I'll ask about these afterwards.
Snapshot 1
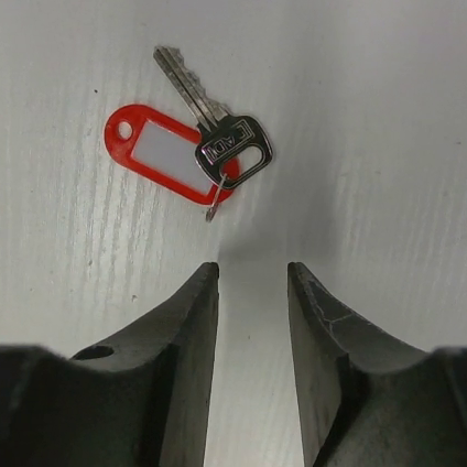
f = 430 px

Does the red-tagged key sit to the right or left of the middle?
Left
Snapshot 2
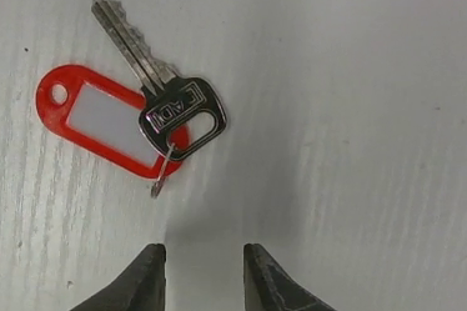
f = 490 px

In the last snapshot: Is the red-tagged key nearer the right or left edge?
Left
